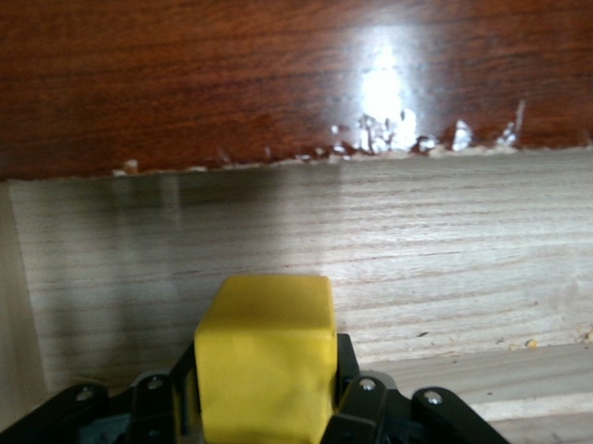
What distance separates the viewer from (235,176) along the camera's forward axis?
166mm

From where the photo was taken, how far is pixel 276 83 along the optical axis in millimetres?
84

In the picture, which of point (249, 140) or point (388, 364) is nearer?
point (249, 140)

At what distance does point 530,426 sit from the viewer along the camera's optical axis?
0.465ft

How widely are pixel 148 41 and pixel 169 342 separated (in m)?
0.140

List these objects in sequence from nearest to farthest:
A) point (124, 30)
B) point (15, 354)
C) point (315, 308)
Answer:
point (124, 30) < point (315, 308) < point (15, 354)

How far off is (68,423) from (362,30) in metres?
0.127

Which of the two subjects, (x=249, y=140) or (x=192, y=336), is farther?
(x=192, y=336)

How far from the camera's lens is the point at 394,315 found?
6.92 inches

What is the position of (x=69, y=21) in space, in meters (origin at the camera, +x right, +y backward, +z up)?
(-0.051, -0.080, 0.045)

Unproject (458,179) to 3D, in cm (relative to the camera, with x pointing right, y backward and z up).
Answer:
(7.6, -17.0, 2.1)

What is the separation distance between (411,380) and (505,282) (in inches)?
2.66

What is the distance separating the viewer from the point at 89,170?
0.273ft

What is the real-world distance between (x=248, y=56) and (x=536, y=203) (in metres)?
0.160

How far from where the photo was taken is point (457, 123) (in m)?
0.085

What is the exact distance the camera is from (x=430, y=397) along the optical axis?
0.105 meters

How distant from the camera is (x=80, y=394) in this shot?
0.106 metres

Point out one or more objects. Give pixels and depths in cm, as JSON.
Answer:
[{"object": "yellow block", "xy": [267, 356], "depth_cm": 11.9}, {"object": "pale drawer floor", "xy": [417, 268], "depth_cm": 17.4}]
